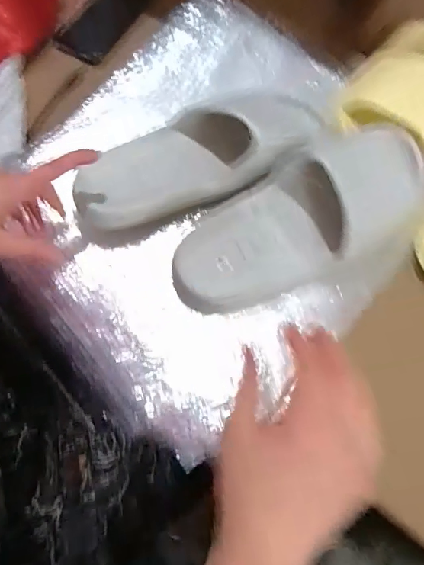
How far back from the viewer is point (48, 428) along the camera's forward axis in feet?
1.623

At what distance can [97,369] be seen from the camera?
412mm

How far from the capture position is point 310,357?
12.87 inches

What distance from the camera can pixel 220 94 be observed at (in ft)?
1.724

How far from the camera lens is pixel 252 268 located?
43.5cm

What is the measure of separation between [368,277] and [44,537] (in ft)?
1.337

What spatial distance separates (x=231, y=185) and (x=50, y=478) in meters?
0.359

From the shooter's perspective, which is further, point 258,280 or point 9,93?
point 9,93

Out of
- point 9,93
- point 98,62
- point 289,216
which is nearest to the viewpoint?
point 289,216

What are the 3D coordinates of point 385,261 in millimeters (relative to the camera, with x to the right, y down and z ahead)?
(169, -25, 476)

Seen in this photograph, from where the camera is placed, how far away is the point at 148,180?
1.415ft

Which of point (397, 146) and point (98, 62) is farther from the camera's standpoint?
point (98, 62)

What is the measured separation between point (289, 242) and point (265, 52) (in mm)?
262

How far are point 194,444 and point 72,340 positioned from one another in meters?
0.144

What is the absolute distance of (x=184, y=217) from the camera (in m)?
0.444

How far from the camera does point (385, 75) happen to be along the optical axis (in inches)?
21.17

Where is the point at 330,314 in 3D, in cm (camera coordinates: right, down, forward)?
(10.9, 2.7, 45.3)

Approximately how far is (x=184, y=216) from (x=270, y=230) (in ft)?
0.279

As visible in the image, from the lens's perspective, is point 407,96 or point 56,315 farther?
point 407,96

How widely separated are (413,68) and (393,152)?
0.437 feet

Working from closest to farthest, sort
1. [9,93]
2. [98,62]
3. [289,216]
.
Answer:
[289,216], [9,93], [98,62]

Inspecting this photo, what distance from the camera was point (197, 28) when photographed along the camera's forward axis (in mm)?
515

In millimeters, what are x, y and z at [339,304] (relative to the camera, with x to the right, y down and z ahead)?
(119, 18, 458)
